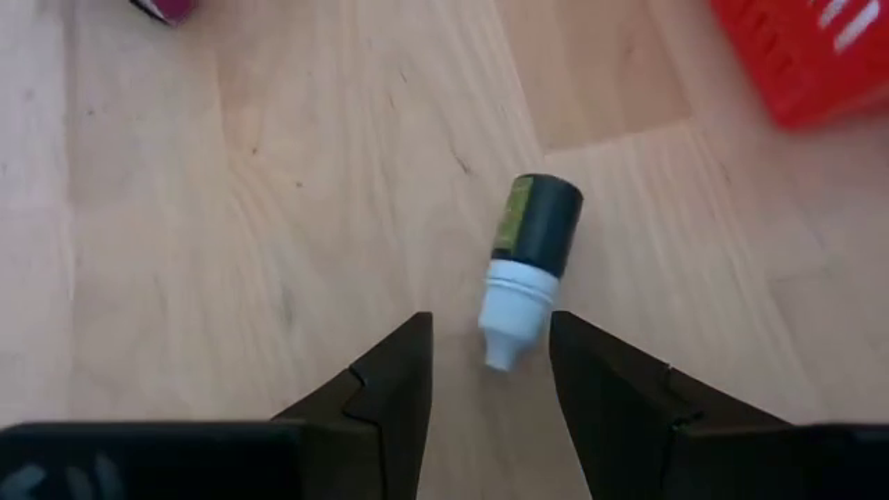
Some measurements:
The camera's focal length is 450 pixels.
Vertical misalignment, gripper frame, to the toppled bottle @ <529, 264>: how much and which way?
Go 16 mm up.
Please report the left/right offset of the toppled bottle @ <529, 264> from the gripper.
Probably 9 mm to the right.
